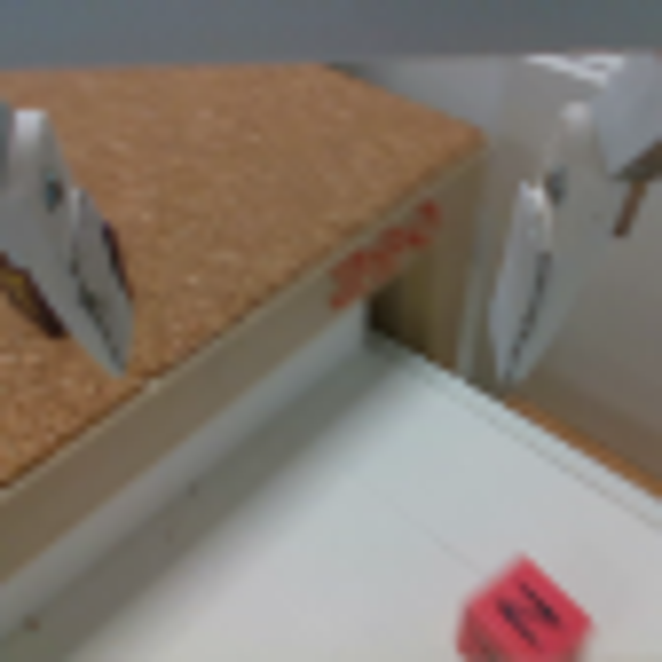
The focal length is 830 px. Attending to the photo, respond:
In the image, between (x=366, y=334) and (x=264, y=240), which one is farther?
(x=366, y=334)

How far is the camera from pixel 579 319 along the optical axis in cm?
51.0

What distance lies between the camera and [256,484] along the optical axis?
396 millimetres

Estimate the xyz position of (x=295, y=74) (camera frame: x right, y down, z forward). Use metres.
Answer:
(-0.024, -0.142, 0.460)

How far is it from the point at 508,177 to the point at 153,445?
276mm

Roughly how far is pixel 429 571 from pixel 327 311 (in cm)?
12.2

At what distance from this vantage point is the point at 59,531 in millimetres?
292

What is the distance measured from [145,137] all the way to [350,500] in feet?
0.668

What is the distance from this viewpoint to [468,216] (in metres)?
0.442

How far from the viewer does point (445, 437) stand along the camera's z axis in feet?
1.371

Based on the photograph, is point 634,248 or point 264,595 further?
point 634,248

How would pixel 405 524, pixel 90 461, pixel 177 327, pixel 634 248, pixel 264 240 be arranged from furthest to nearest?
pixel 634 248 > pixel 405 524 > pixel 264 240 > pixel 177 327 > pixel 90 461

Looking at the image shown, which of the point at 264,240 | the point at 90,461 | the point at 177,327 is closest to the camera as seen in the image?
the point at 90,461

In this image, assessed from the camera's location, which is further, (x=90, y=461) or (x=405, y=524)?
(x=405, y=524)

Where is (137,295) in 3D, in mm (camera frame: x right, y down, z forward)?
(-79, -14, 327)

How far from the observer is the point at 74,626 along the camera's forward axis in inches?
13.54

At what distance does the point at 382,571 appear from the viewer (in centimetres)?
36.2

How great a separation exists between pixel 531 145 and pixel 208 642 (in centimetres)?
30.8

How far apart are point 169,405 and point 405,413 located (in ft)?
0.513

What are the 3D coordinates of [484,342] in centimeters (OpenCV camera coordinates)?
(9.9, 0.7, 55.9)

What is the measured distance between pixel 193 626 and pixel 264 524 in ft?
0.182

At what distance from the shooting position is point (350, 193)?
14.89 inches

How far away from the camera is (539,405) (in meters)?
0.570
